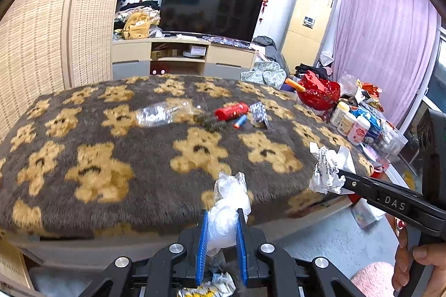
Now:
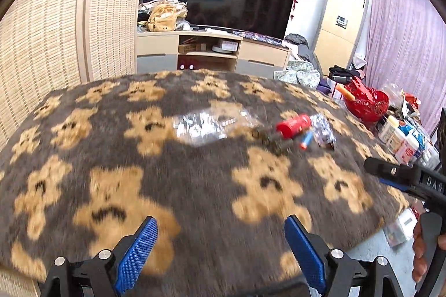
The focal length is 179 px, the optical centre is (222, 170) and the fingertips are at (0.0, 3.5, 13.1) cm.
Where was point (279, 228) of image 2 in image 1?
[203, 177]
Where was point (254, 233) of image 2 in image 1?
[183, 178]
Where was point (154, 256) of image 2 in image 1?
[115, 192]
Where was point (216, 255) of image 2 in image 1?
[155, 190]
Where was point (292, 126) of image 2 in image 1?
[226, 111]
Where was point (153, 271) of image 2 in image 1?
[114, 200]
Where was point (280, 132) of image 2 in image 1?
[217, 117]
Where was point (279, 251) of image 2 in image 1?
[201, 190]
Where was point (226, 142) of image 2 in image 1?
[173, 125]
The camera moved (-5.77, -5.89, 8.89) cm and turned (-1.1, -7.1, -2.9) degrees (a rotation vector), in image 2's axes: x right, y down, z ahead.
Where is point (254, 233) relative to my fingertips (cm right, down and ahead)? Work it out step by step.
Match in image 1: (183, 178)
Lens distortion: small
Without the rotation = (183, 178) rotated by (1.1, 7.1, 2.9) degrees = (205, 173)
Parallax in y = 173 - 233 = -60 px
Pixels from centre = 173 - 170 = 3 px
Depth = (focal length * move down - pixels from centre * move ahead) / parallax = (179 * (-5.89) - 3 * 8.89) / (-60) = (-1054.31 - 26.67) / (-60) = -1080.98 / (-60) = 18.0 cm
Right of the camera: about 3.4 cm
Down from the camera: about 6.8 cm
Offset = (right, down, depth) - fingertips = (3.4, 6.8, 18.0) - (0.0, 3.5, 13.1) = (3.4, 3.3, 4.9) cm
Would the fingertips close on that exact spot? no
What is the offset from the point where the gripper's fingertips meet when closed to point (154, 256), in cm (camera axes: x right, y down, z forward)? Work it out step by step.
Match in image 1: (115, 192)
Lens distortion: too large to triangulate
Depth by eye: about 13.8 cm
Right of the camera: about -6.2 cm
Down from the camera: about 7.8 cm
Offset = (right, down, depth) - fingertips = (-6.2, 7.8, 13.8) - (0.0, 3.5, 13.1) = (-6.2, 4.3, 0.7) cm
Would the fingertips close on that exact spot? no
